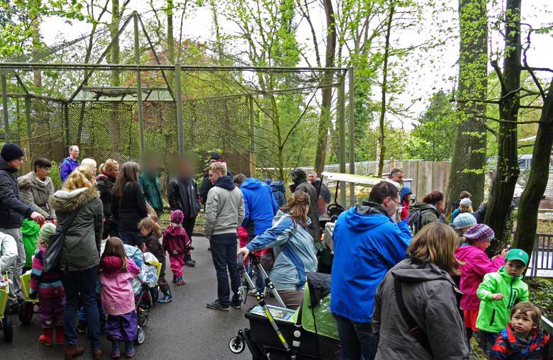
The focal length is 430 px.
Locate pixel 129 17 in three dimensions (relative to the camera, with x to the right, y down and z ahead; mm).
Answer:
(-3023, -3344, 8773)

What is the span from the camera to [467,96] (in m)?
8.59

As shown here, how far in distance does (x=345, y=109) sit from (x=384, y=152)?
3804 mm

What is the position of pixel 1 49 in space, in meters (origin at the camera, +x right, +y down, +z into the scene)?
(-7.56, -3.60, 11.75)

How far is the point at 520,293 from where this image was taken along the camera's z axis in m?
4.30

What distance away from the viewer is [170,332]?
5168mm

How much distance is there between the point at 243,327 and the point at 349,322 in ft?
7.52

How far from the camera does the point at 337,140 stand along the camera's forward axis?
9.03 m

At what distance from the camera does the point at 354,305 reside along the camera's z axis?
3174 mm

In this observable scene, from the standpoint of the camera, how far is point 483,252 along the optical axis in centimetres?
467

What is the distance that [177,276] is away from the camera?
22.6ft

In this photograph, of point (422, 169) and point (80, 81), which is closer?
point (80, 81)

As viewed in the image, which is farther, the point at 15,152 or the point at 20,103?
the point at 20,103

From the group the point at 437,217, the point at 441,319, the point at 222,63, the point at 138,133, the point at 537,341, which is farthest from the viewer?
the point at 138,133

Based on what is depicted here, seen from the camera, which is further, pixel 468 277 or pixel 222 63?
pixel 222 63

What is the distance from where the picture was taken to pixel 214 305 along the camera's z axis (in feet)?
19.4

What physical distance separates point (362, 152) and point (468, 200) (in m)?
15.4

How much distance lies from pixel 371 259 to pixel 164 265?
4084 millimetres

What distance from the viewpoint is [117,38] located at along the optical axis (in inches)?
346

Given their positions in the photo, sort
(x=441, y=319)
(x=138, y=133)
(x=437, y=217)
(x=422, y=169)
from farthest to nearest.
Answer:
(x=422, y=169) > (x=138, y=133) > (x=437, y=217) > (x=441, y=319)

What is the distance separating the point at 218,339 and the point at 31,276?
83.8 inches

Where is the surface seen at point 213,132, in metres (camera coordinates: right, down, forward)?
(-1.37, -1.02, 9.23)

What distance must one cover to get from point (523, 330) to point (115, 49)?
8.67 metres
